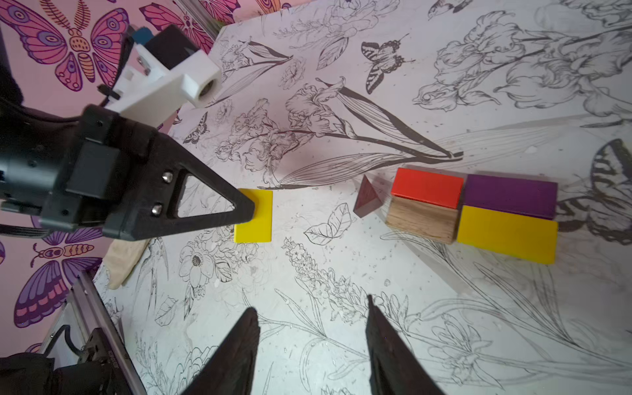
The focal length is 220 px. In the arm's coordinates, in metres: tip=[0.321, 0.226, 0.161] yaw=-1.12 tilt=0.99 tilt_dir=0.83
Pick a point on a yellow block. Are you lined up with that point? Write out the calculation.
Yellow block: at (521, 236)
Where the gripper would land if lowered vertically: (387, 311)
Error right in the image ≈ 0.114 m
Error up in the image ≈ 0.052 m
Image right, in the arm's axes = (cos(yaw), sin(yaw)) = (cos(-1.12), sin(-1.12)) = (0.436, -0.900)
Image up, in the arm's axes = (-sin(yaw), cos(yaw)) = (0.900, 0.436)
Move = error right · image right + error up · image up = 0.114 · (0.436, -0.900) + 0.052 · (0.900, 0.436) = (0.097, -0.080) m
New position = tip + move = (0.321, 0.226) + (0.097, -0.080) = (0.418, 0.146) m
Length of the move = √(0.097² + (-0.080)²) = 0.126 m
Lined up (within 0.02 m)? 0.126 ≥ 0.02, so no
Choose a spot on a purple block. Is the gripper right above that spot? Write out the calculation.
Purple block: at (521, 196)
Where the gripper would land if lowered vertically: (387, 311)
Error right in the image ≈ 0.122 m
Error up in the image ≈ 0.083 m
Image right, in the arm's axes = (cos(yaw), sin(yaw)) = (cos(-1.12), sin(-1.12)) = (0.436, -0.900)
Image up, in the arm's axes = (-sin(yaw), cos(yaw)) = (0.900, 0.436)
Move = error right · image right + error up · image up = 0.122 · (0.436, -0.900) + 0.083 · (0.900, 0.436) = (0.128, -0.074) m
New position = tip + move = (0.321, 0.226) + (0.128, -0.074) = (0.449, 0.152) m
Length of the move = √(0.128² + (-0.074)²) = 0.148 m
Lined up (within 0.02 m)? 0.148 ≥ 0.02, so no
